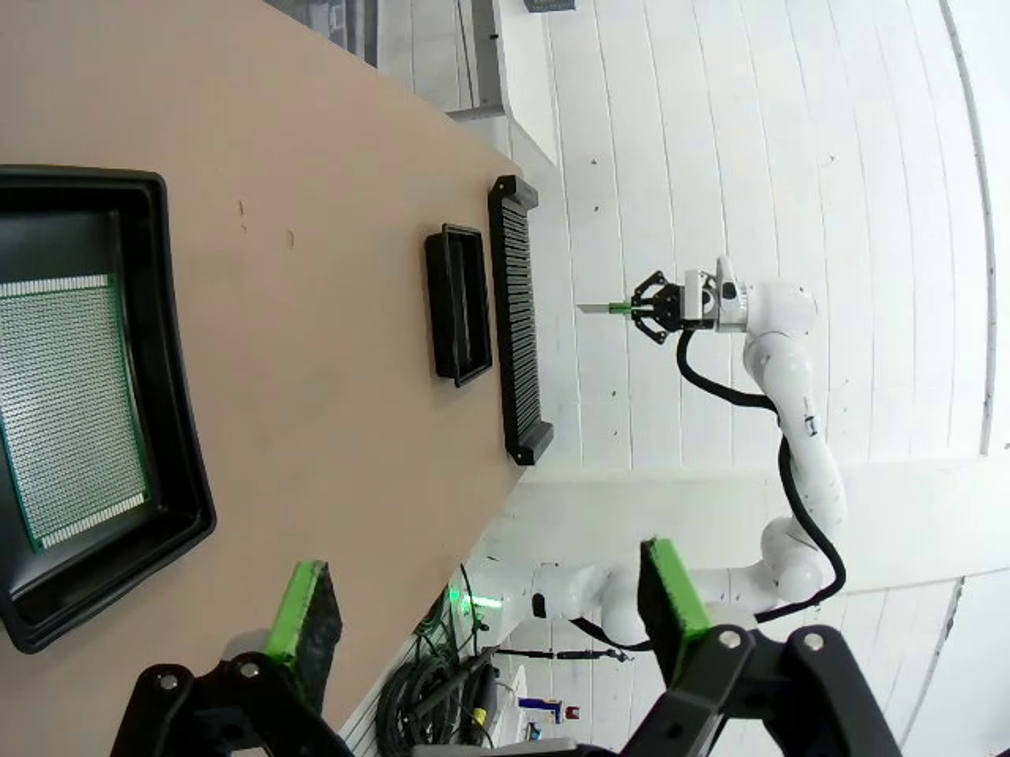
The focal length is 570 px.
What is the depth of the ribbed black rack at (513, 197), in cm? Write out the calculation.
Real size: about 47.6 cm
Edge pixels: (511, 175), (530, 465)
Size in pixels = sqrt((530 - 511)^2 + (465 - 175)^2) = 291 px
Distance from the camera = focal length * real size / size in pixels = 570 * 47.6 / 291 = 93.2 cm
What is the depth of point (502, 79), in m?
1.04
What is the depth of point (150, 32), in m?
0.24
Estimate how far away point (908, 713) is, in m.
1.98
